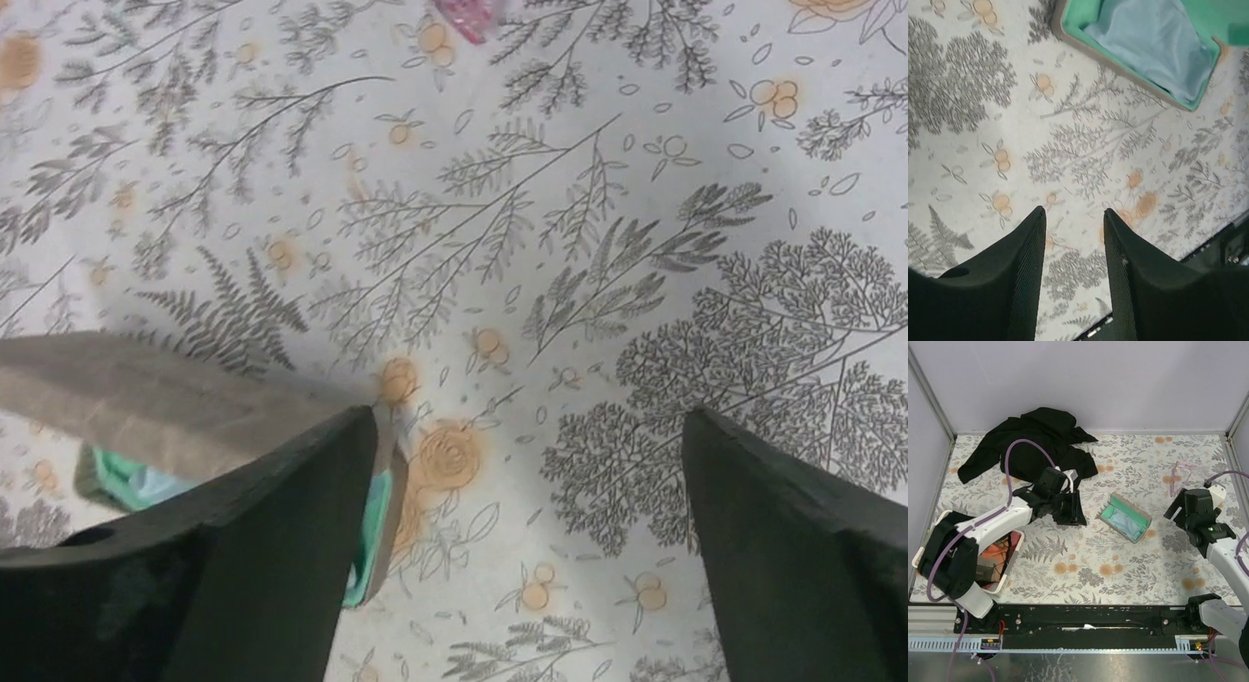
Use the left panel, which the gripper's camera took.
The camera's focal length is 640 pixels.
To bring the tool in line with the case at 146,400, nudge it left.
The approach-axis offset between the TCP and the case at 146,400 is 4.3cm.
